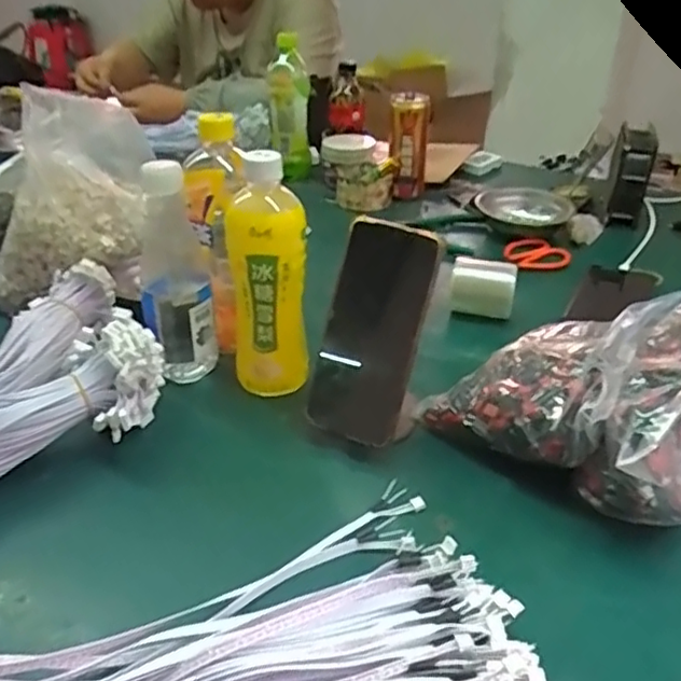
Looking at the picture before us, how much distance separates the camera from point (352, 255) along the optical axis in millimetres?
524

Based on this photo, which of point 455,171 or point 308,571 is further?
point 455,171

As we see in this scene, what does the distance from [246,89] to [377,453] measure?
1.106m

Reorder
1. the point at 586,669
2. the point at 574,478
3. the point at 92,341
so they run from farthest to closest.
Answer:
1. the point at 92,341
2. the point at 574,478
3. the point at 586,669

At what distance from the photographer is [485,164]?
1.098 metres

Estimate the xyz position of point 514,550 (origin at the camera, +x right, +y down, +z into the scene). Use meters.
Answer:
(0.115, 0.138, 0.449)

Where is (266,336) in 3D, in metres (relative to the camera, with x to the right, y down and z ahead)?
(-0.061, -0.003, 0.567)

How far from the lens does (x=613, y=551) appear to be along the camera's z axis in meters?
0.450

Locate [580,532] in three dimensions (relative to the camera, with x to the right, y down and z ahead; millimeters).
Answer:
(162, 130, 462)

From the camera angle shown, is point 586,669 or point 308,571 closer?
point 586,669

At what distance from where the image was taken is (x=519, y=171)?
112.7 centimetres

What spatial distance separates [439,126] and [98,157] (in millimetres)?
1877

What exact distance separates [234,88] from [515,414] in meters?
1.114

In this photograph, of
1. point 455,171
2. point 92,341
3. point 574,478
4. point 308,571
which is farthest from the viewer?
point 455,171

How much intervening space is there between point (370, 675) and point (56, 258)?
0.520 meters

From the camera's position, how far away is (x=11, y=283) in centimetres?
71.8

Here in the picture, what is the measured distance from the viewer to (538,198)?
35.83 inches

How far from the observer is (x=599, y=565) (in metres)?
0.440

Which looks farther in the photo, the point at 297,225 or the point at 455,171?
the point at 455,171

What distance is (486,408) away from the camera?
0.513 meters

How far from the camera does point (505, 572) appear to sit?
1.419 feet

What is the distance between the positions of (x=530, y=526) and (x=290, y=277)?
0.256m

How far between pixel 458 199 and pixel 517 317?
0.326 m
